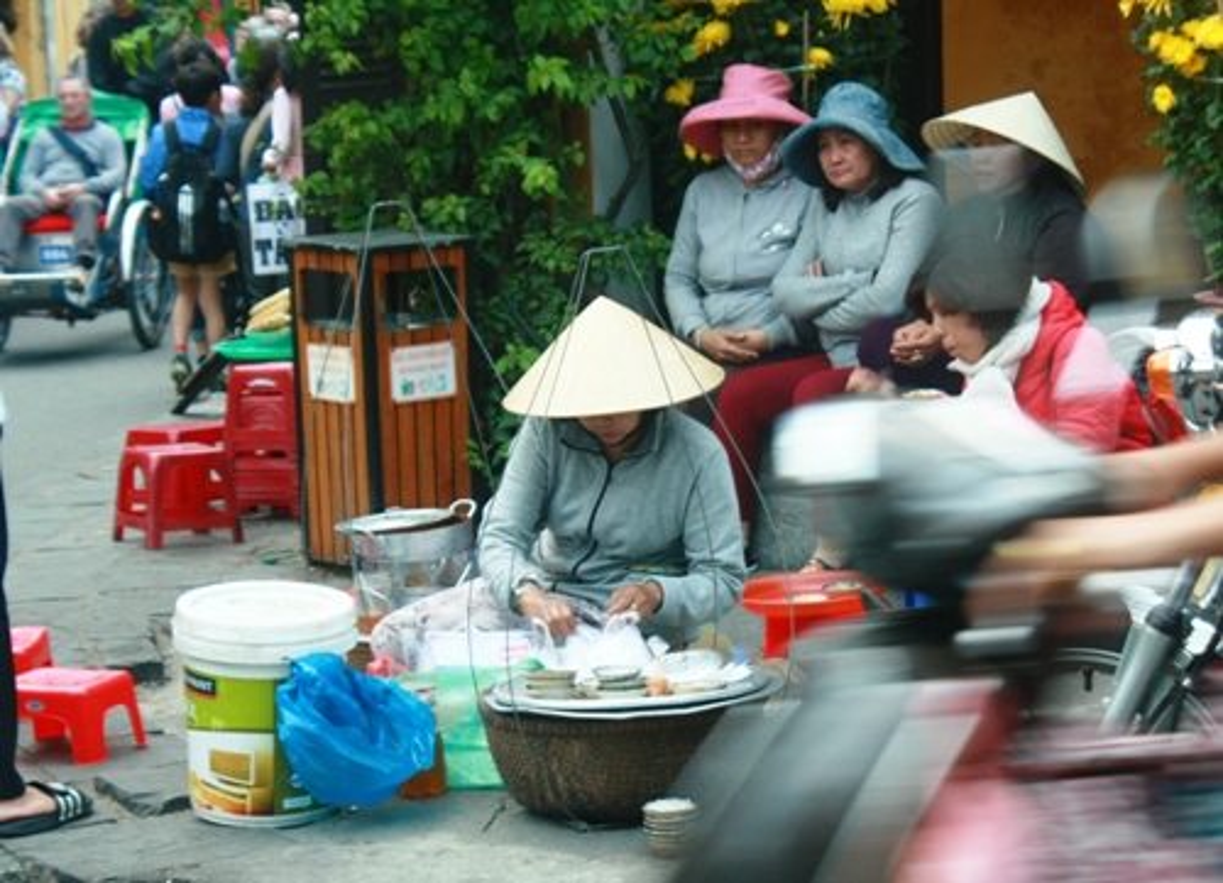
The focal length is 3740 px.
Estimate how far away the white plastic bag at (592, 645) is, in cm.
929.7
